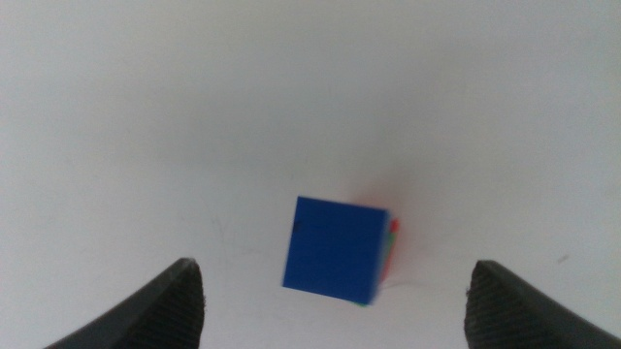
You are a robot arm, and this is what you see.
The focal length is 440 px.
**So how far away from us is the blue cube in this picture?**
Approximately 0.236m.

